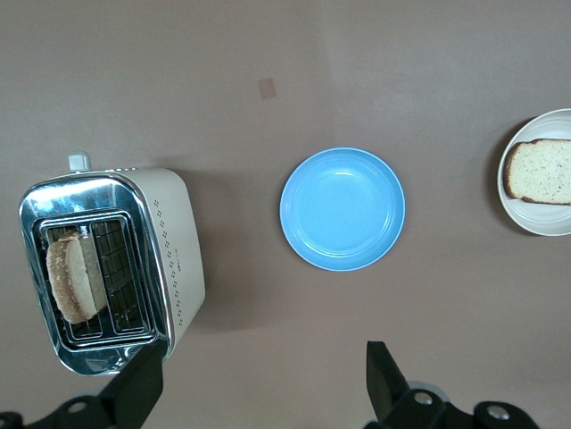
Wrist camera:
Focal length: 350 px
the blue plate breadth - 7.8 in.
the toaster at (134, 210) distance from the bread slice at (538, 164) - 23.5 in.
